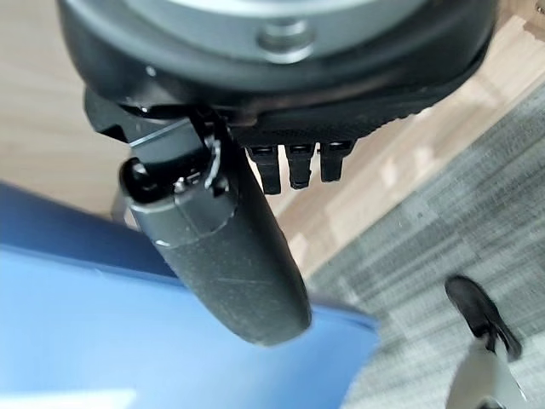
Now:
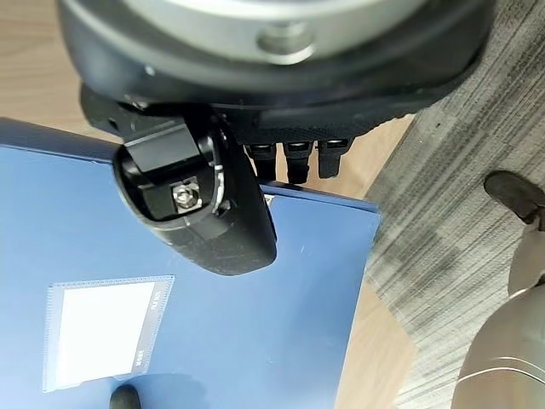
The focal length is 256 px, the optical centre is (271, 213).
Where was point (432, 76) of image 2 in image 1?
on the gripper
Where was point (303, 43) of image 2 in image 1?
moved
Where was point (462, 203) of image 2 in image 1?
[421, 294]
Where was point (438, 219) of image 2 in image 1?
[394, 301]
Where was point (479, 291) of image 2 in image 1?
[411, 387]
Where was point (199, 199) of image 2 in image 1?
moved
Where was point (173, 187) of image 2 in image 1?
moved
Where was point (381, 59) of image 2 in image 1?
on the gripper
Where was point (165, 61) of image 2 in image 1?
on the gripper
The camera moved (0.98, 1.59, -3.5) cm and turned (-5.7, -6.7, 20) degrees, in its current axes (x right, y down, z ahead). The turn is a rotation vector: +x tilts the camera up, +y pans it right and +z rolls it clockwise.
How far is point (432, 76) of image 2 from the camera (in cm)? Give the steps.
Match in image 1: it moves with the camera, so can't triangulate
Depth by eye ≈ 5.2 cm
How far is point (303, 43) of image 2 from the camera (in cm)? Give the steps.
Match in image 1: it moved, so can't triangulate
Depth by eye ≈ 4.4 cm
